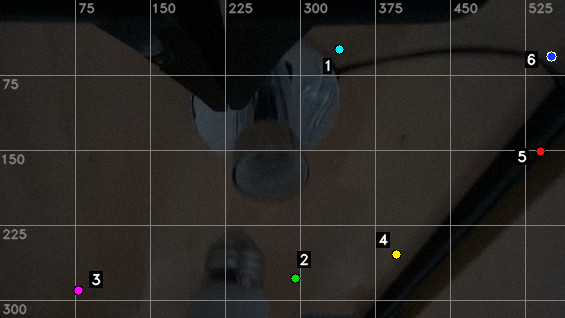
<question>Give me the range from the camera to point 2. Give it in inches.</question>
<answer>15.9 inches</answer>
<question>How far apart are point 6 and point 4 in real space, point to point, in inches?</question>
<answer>9.4 inches</answer>
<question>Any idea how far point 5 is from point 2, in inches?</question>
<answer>10.5 inches</answer>
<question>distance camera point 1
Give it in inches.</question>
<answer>8.4 inches</answer>
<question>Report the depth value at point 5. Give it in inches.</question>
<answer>11.0 inches</answer>
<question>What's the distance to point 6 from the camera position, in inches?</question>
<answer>9.1 inches</answer>
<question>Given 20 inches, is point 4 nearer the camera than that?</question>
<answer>yes</answer>
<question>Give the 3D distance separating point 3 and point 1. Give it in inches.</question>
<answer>14.8 inches</answer>
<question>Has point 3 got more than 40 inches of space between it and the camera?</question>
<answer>no</answer>
